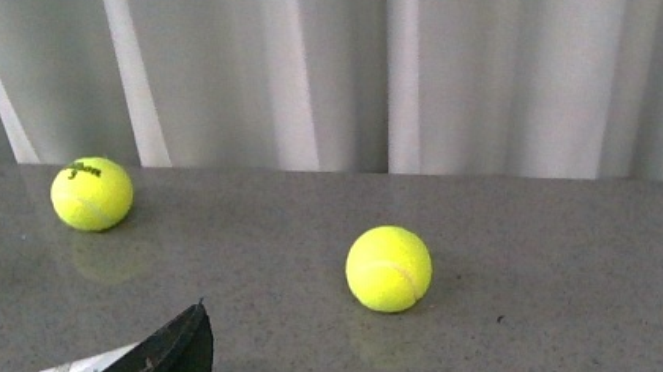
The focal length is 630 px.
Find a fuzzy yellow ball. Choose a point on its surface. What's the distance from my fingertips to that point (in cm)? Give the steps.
Where the fingertips would meet: pixel (462, 326), depth ~ 10.0 cm
Fuzzy yellow ball: pixel (90, 193), depth ~ 56.4 cm
Forward = object depth - fingertip depth = 56.4 - 10.0 = 46.4 cm
Right of the fingertips ~ -29.8 cm
Down from the fingertips ~ -1.6 cm
Straight-line distance = sqrt(forward**2 + right**2 + down**2) = sqrt(46.4**2 + (-29.8)**2 + (-1.6)**2) = 55.2 cm
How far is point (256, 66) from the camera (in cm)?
65.9
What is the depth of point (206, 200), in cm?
65.2
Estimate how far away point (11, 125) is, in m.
0.680
